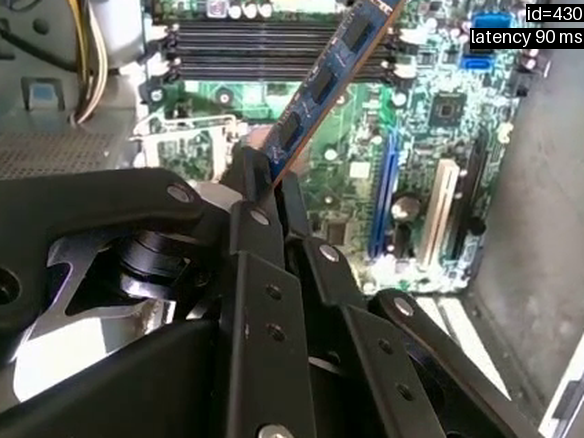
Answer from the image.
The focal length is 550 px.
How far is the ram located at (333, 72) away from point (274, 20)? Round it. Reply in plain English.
The distance is about 20cm.
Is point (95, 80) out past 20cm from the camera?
Yes.
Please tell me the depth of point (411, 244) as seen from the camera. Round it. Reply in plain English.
42cm.
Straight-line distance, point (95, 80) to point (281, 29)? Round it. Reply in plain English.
Estimated: 12cm.
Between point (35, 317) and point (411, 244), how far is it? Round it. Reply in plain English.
37cm
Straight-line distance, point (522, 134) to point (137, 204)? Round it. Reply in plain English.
~33cm
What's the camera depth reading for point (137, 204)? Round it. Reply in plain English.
Roughly 10cm.
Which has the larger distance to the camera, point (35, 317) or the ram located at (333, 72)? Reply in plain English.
It would be the ram located at (333, 72).
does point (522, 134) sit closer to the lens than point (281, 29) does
No.
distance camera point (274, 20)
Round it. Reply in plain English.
Approximately 32cm.
